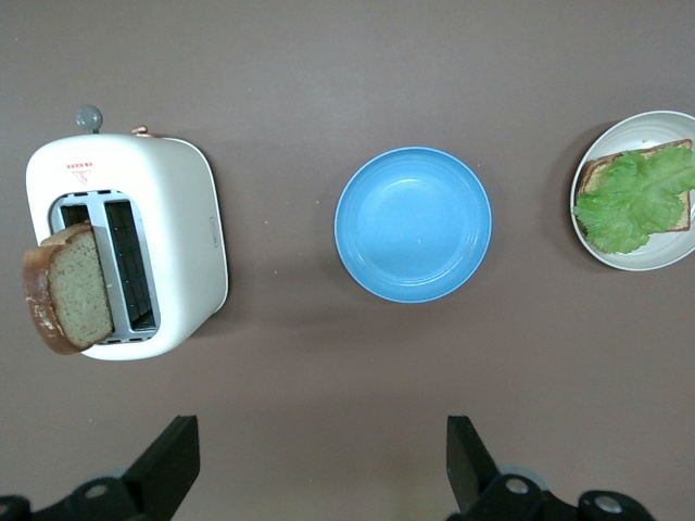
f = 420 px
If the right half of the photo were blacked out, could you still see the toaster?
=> Yes.
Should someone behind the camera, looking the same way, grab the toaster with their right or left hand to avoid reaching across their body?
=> Left.
